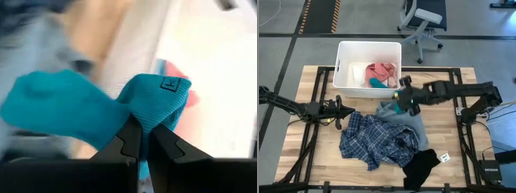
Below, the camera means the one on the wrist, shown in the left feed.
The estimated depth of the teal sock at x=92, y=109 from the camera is 4.8 inches.
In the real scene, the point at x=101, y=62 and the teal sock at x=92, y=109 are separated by 11.9 inches, point to point.
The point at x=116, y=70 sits 13.1 inches from the camera.
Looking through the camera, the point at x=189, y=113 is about 19.3 inches away.
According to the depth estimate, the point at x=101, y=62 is 16.1 inches from the camera.
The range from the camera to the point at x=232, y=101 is 16.7 inches.
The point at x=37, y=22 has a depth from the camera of 7.8 inches.
